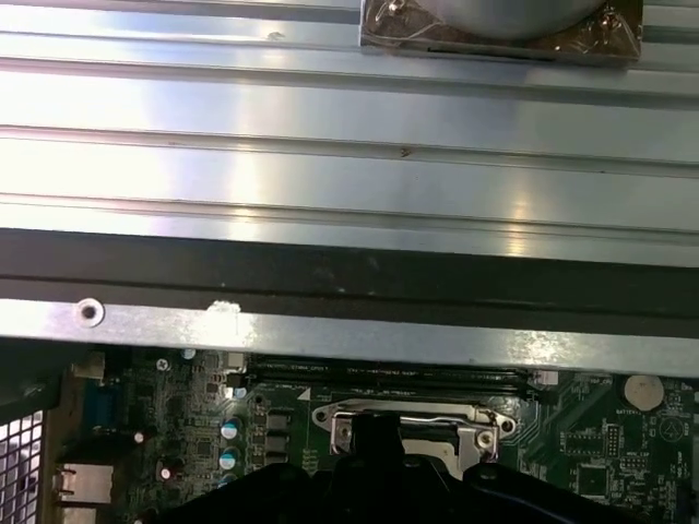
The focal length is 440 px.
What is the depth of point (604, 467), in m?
0.22
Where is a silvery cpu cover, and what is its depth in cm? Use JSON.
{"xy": [583, 32], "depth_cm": 24.2}
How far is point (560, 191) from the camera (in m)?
0.25
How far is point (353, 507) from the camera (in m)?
0.09
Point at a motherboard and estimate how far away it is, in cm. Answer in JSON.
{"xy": [180, 423], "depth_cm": 21.9}
